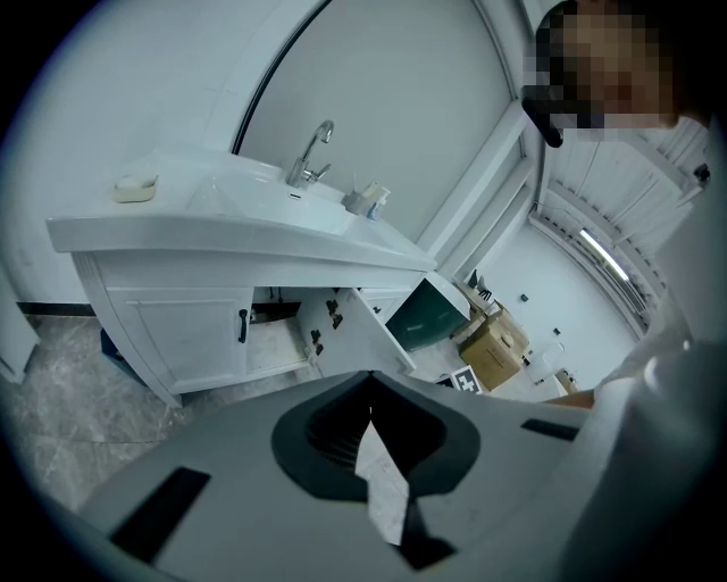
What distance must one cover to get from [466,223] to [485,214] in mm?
468

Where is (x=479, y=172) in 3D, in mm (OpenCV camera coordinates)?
(1058, -1106, 1252)

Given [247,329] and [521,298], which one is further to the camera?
[521,298]

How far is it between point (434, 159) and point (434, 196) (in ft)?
1.125

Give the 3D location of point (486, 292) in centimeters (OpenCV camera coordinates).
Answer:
(241.7, 6.5, 306.2)

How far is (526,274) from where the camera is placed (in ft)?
10.273

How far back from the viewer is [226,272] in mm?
247

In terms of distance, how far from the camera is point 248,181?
433 mm

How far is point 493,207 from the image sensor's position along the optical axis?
198.7 cm

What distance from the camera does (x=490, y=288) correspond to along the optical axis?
11.946 ft

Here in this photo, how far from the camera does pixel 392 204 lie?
1160 mm

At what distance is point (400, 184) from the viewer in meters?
1.068

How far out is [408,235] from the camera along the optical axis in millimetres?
1552

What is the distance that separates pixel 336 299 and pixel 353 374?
1.598ft

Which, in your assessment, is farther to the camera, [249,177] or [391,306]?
[391,306]

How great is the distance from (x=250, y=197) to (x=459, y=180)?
5.661ft

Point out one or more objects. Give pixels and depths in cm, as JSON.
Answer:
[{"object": "white sink", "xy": [244, 197], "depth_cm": 43.7}]
